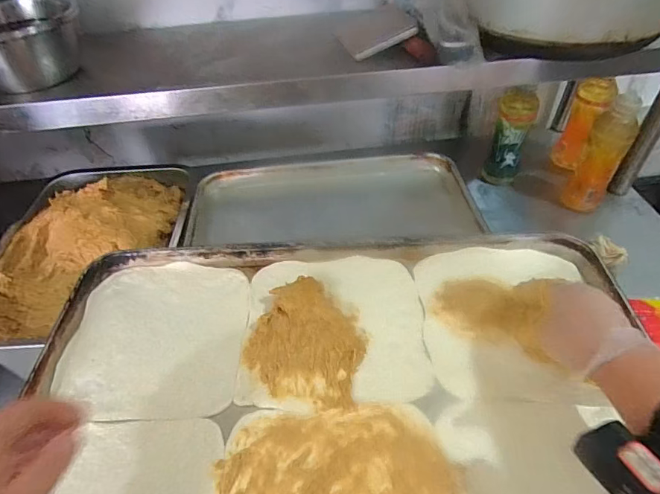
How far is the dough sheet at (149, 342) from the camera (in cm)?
47.1
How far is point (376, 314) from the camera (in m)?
0.448
